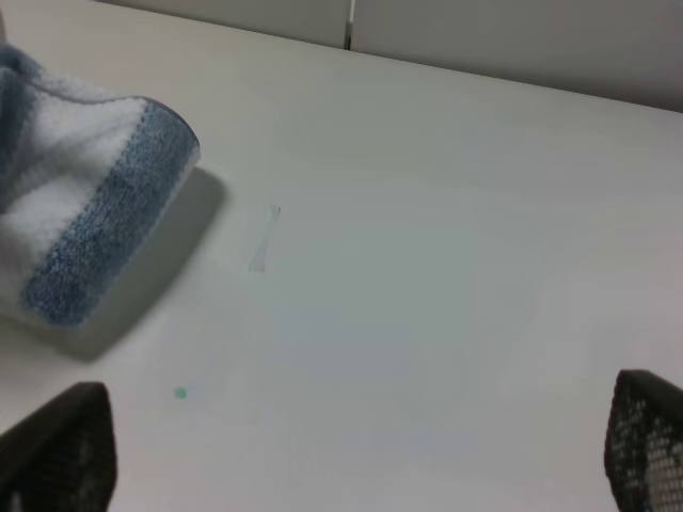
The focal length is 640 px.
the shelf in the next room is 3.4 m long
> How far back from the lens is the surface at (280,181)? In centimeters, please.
52.7 cm
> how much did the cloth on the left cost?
can't tell from the photo
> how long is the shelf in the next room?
3.4 m
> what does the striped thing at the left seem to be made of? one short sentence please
it seems to be made of soft, fluffy terry fabric.
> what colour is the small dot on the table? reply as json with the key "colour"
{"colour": "green"}
